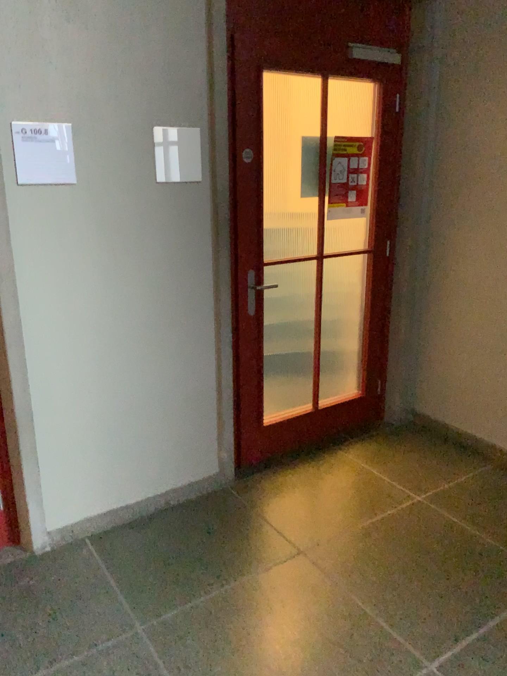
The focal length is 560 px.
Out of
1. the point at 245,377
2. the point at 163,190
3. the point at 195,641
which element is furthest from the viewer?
the point at 245,377

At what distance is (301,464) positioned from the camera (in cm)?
305

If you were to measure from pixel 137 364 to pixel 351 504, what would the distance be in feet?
3.98

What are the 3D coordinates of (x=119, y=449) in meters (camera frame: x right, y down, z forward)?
(-0.60, 0.53, 2.50)

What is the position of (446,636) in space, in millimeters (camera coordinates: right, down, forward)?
(665, 1050, 1923)

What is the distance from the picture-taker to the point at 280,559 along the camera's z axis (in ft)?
7.57

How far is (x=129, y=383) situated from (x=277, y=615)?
110 cm

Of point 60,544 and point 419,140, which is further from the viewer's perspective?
point 419,140

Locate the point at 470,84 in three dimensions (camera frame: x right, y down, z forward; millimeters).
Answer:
(1125, -1273, 2898)

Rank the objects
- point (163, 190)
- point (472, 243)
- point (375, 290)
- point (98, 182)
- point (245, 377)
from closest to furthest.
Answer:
point (98, 182) → point (163, 190) → point (245, 377) → point (472, 243) → point (375, 290)

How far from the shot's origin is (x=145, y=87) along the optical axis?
7.25ft

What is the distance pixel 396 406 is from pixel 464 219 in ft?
4.02

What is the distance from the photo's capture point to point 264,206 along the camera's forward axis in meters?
2.71

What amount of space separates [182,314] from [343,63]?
150cm

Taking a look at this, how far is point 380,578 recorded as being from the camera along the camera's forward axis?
2.20 metres

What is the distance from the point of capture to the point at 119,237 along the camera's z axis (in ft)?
7.50

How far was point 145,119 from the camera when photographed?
7.34ft

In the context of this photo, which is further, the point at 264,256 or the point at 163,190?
the point at 264,256

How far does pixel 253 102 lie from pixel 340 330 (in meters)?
1.31

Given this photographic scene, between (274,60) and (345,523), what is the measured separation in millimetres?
2132

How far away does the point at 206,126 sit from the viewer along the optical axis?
2389 mm

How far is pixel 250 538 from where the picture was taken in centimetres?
245

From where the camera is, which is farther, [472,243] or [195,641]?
[472,243]
